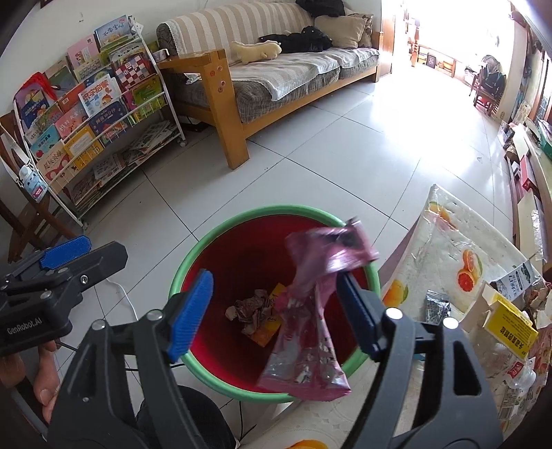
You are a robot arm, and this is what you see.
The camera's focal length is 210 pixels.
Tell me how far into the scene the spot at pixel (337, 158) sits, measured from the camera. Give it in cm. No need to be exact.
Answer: I'd say 103 cm.
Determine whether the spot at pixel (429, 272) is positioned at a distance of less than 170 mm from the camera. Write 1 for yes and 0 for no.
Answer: 0
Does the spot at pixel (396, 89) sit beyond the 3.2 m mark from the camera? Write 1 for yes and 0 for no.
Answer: 0
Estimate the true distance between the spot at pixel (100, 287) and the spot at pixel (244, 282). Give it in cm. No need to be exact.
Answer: Roughly 89 cm in a straight line.
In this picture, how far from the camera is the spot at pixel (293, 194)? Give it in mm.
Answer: It's about 917 mm away.
